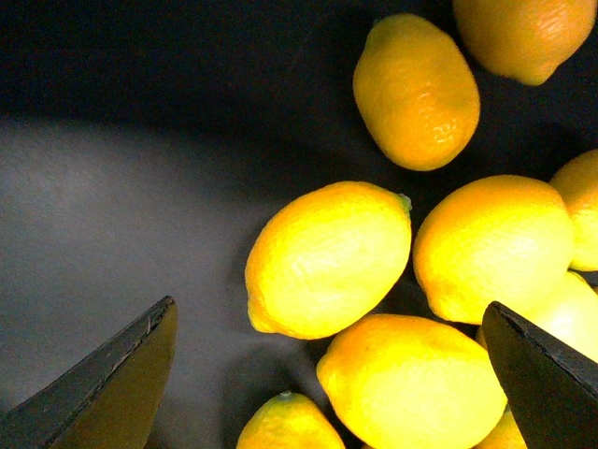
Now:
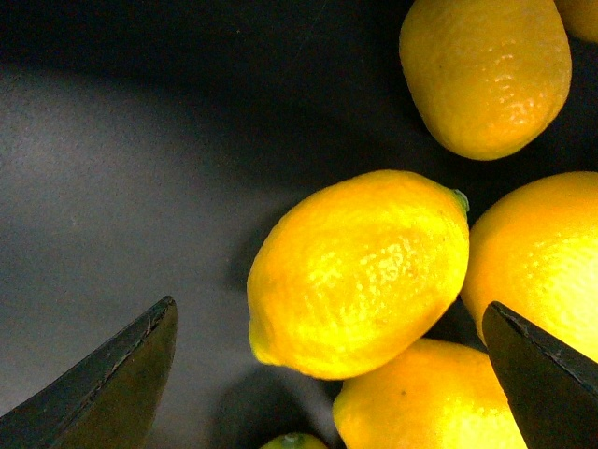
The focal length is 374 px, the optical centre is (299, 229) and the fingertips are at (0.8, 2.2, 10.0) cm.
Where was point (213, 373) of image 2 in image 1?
[222, 349]
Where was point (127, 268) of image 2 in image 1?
[151, 269]
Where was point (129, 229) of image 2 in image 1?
[151, 239]
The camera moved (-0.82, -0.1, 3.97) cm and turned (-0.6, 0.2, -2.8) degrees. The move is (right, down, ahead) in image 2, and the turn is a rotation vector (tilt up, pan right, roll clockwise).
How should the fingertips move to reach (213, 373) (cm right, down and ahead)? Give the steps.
Same point in image 1: (222, 349)
Lens distortion: small
Without the rotation = (222, 349) rotated by (0.6, -0.2, 2.8) degrees = (215, 341)
Shift in y = 341 - 373 = -32 px
Pixels from centre = 341 - 229 = 112 px
Depth = (focal length · move down - pixels from centre · move ahead) / shift = (374 · (-0.1) - 112 · 3.97) / (-32) = (-37.4 - 444.64) / (-32) = -482.04 / (-32) = 15.1 cm
Right of the camera = (x - centre x) · depth / focal length = (213 - 299) · 15.1 / 374 = -3.5 cm
Down from the camera = (y - centre y) · depth / focal length = (373 - 229) · 15.1 / 374 = 5.8 cm
Offset = (right, down, depth) - fingertips = (-3.5, 5.8, 15.1) - (0.8, 2.2, 10.0) = (-4.3, 3.6, 5.1) cm
Is that point where the fingertips would close? no
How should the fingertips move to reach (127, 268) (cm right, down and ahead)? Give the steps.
Same point in image 1: (151, 269)
Lens distortion: small
Without the rotation = (151, 269) rotated by (0.6, -0.2, 2.8) degrees = (148, 258)
Shift in x = 148 - 127 = 21 px
Pixels from centre = 148 - 299 = -151 px
Depth = (focal length · move right - pixels from centre · move ahead) / shift = (374 · (-0.82) - (-151) · 3.97) / 21 = (-306.68 - (-599.47)) / 21 = 292.79 / 21 = 13.9 cm
Right of the camera = (x - centre x) · depth / focal length = (127 - 299) · 13.9 / 374 = -6.4 cm
Down from the camera = (y - centre y) · depth / focal length = (268 - 229) · 13.9 / 374 = 1.4 cm
Offset = (right, down, depth) - fingertips = (-6.4, 1.4, 13.9) - (0.8, 2.2, 10.0) = (-7.2, -0.8, 3.9) cm
Is that point where the fingertips would close? no
